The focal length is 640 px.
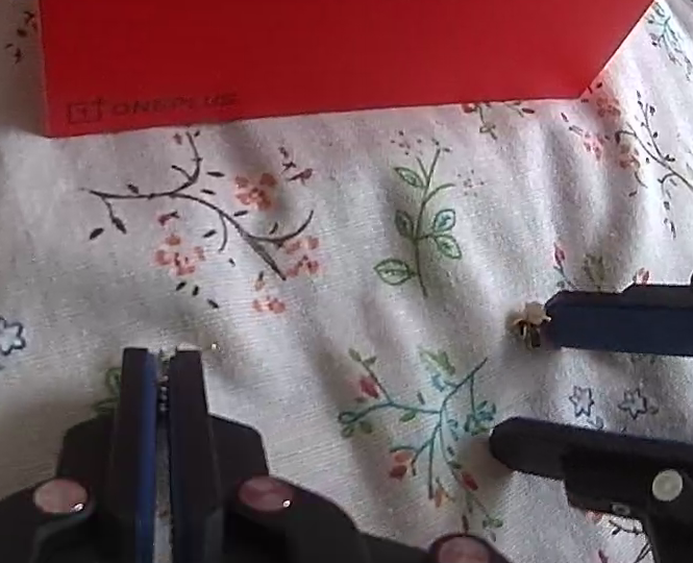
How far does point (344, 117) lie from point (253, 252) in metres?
0.05

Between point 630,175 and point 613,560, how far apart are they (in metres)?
0.12

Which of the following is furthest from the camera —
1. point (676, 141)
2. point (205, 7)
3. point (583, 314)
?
point (676, 141)

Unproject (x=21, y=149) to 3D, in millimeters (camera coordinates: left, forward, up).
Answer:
(75, 133, 30)

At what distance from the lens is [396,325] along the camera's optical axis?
0.511 ft

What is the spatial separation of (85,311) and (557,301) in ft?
0.40

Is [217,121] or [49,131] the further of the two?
[217,121]

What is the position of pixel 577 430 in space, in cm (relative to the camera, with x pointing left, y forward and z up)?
(-5.5, 14.0, -3.4)

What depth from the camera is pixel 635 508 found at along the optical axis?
12.5cm

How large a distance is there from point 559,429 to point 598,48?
0.12 m

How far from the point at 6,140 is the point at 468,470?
0.444 feet

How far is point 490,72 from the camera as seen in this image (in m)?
0.18

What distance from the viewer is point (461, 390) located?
0.514ft

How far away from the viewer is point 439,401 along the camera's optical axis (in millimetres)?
153

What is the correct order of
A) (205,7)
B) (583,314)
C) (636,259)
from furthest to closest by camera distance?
(636,259) → (583,314) → (205,7)

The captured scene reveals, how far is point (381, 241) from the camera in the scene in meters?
0.16

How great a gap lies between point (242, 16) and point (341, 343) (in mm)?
76

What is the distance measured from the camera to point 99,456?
8.9 centimetres

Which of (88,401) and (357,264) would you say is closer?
(88,401)

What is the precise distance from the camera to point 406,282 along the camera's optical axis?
6.34 inches

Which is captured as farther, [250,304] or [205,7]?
[250,304]

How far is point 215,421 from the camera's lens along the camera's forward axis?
0.10 metres

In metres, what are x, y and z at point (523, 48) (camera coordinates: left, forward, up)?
(-0.054, 0.171, 0.063)
